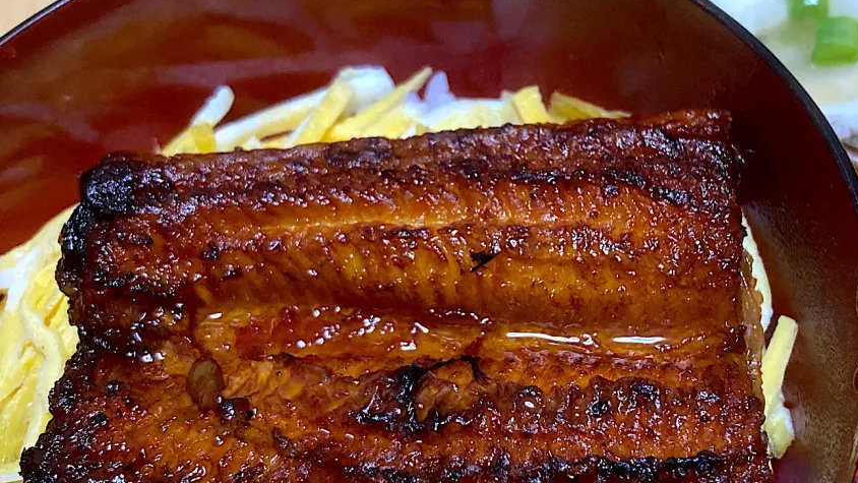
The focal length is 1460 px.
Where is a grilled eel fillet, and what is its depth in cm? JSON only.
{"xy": [423, 378], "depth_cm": 22.4}
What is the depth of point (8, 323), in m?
0.25
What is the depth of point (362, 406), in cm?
22.3
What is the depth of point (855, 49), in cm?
29.3
